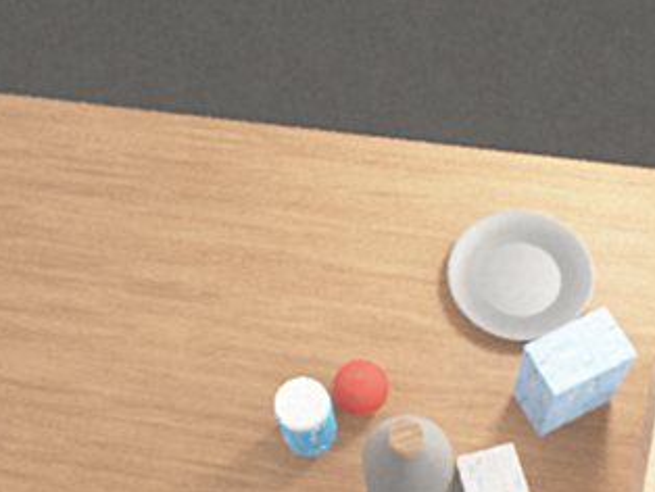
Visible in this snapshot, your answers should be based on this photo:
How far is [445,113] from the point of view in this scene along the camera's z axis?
2393mm

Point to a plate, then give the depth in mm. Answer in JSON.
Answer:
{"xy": [520, 274], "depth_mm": 1273}

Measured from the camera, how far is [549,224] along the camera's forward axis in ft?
4.22

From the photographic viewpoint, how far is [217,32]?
2.56 metres

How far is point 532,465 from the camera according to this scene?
116.1cm

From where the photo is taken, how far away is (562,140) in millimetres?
2332

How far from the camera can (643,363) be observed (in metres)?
1.21

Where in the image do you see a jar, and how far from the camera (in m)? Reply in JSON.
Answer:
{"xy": [305, 417], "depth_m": 1.093}

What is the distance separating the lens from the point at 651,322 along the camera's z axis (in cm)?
123.3
